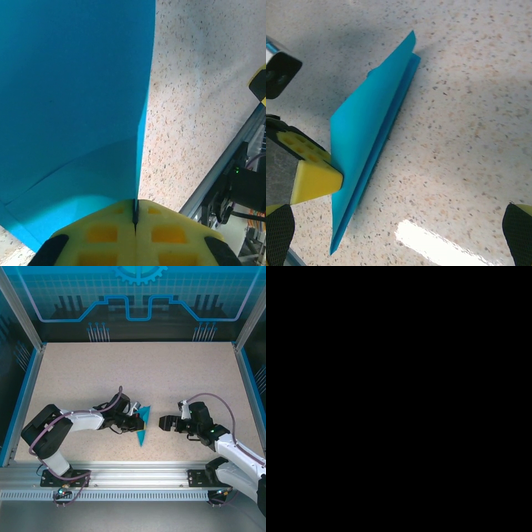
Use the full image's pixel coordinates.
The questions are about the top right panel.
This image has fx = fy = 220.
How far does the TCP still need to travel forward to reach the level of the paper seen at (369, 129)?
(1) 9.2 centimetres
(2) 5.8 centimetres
1
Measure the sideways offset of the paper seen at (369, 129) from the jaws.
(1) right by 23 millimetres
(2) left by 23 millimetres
2
